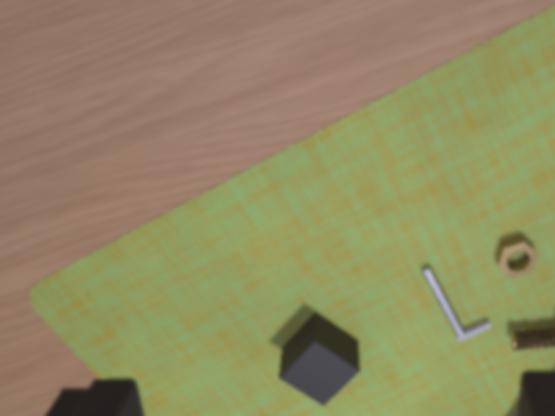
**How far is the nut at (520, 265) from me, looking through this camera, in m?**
The nut at (520, 265) sits about 0.317 m away.

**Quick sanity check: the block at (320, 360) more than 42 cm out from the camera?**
no

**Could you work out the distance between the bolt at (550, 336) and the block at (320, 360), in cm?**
Roughly 10.8 cm.

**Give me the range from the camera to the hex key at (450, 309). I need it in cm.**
Approximately 32.8 cm.

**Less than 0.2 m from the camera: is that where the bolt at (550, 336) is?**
no

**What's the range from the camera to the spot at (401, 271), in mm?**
About 327 mm.

